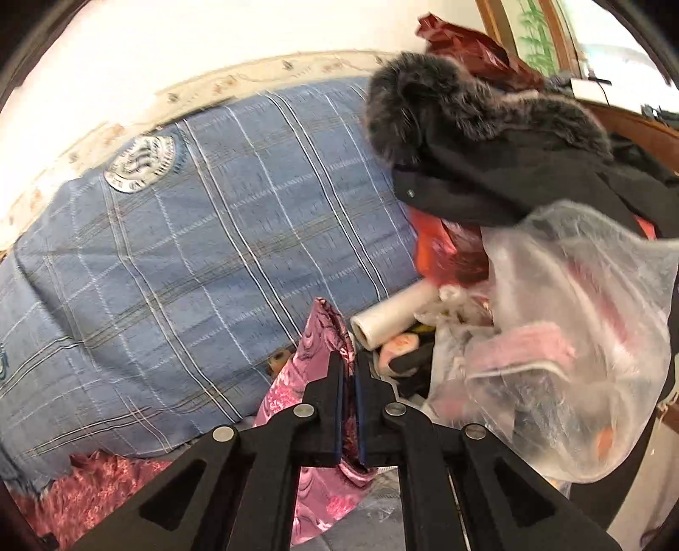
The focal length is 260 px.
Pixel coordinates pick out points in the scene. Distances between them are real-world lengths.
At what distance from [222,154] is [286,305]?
24.0cm

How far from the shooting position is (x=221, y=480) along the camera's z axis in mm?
46

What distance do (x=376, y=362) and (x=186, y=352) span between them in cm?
27.2

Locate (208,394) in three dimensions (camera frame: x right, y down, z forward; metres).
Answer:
(-0.196, 0.153, 0.317)

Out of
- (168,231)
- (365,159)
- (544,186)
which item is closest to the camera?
(544,186)

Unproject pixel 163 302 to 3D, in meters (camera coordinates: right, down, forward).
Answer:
(-0.242, 0.019, 0.289)

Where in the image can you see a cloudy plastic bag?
(573, 330)

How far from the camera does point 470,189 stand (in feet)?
0.901

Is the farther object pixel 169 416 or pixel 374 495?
pixel 169 416

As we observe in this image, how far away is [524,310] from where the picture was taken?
0.199 m

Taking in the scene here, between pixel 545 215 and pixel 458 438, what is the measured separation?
0.226m

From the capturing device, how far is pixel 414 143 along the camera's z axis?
0.336 metres

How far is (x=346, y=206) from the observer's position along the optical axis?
0.379 meters

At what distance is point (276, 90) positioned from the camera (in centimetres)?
34.3

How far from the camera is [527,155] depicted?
235mm

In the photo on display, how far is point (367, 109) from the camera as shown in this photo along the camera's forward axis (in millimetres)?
352

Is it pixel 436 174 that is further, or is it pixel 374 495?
pixel 436 174

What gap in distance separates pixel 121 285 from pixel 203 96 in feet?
1.529
